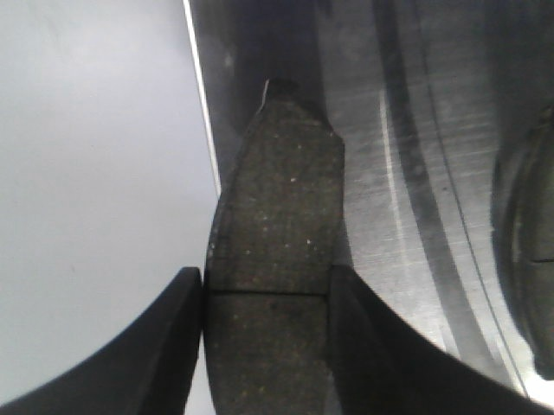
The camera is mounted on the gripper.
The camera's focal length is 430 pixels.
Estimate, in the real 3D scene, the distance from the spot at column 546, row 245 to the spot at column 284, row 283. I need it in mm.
128
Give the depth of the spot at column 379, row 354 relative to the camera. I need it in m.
0.076
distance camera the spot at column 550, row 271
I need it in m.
0.178
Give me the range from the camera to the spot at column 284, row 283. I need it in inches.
4.5
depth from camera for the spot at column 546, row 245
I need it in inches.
7.0
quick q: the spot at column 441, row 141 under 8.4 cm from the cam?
no
